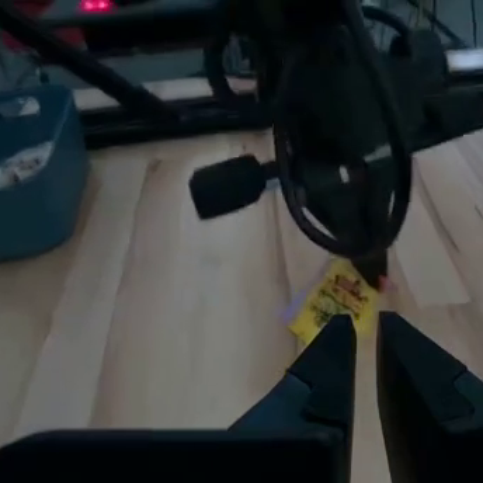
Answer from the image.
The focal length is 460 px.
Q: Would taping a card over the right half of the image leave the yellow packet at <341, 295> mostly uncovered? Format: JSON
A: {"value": "no"}
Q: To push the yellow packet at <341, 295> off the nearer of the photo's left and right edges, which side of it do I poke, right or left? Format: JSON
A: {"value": "left"}
